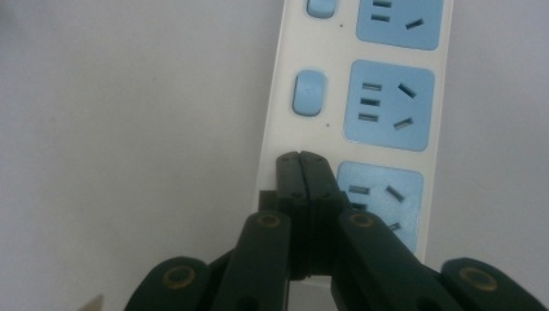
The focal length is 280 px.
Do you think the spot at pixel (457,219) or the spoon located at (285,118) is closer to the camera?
I can't see the spoon here.
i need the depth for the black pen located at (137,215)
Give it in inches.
I don't see the black pen anywhere in the frame.
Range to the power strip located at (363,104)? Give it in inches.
About 4.5 inches.
